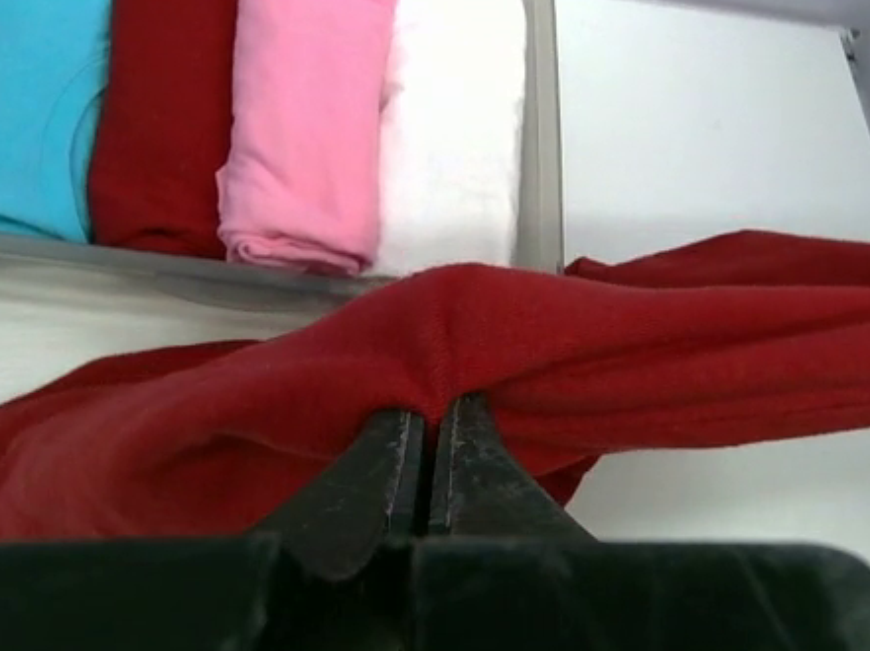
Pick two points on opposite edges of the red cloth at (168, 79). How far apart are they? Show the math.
Real size ~ 7.4 cm
Edges: (109, 74), (231, 85)
Size in pixels = sqrt((231 - 109)**2 + (85 - 74)**2) = 122 px
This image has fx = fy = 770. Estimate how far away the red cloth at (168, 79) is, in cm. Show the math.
Depth = focal length * real size / size in pixels = 770 * 7.4 / 122 = 46.7 cm
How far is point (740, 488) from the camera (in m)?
0.635
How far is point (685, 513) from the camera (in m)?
0.607
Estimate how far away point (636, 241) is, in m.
0.668
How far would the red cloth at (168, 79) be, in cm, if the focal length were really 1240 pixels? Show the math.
Depth = focal length * real size / size in pixels = 1240 * 7.4 / 122 = 75.2 cm
